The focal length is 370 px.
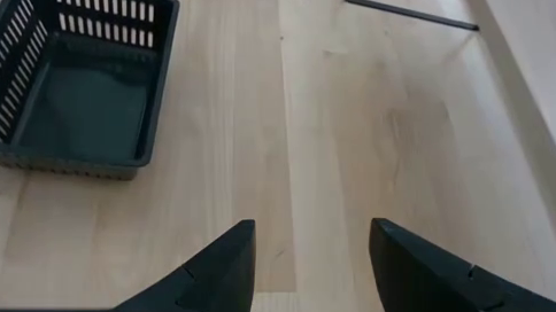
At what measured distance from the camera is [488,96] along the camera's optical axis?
1.446 feet

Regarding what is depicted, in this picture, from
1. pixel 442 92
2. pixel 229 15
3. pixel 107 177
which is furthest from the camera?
pixel 442 92

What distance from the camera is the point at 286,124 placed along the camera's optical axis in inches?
13.15

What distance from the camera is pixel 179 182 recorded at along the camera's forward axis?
27.7 centimetres

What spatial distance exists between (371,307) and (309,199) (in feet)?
0.308

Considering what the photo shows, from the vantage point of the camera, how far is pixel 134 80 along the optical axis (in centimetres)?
30.9

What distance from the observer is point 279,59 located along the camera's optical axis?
14.63 inches

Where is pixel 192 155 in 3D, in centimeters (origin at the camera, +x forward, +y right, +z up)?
(29.2, -6.7, 0.0)

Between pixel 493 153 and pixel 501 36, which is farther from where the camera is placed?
pixel 493 153

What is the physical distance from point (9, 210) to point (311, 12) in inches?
13.54

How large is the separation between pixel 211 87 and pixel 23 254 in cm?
18.8

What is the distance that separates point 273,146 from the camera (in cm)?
31.8

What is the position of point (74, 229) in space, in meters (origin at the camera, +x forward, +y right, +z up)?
(0.239, -0.132, -0.048)

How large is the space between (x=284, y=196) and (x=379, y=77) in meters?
0.187

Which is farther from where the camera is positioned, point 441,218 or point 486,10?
point 441,218

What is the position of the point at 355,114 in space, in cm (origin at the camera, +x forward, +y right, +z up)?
(36.4, 7.5, 4.0)

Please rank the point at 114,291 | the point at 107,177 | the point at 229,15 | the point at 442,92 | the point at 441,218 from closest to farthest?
the point at 114,291 → the point at 107,177 → the point at 441,218 → the point at 229,15 → the point at 442,92

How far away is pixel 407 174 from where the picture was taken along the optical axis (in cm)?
34.5

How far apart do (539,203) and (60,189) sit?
0.432 m

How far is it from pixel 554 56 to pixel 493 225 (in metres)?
0.171

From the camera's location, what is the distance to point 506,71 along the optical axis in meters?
0.226

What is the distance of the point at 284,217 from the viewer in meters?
0.288

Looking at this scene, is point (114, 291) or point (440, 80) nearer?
point (114, 291)
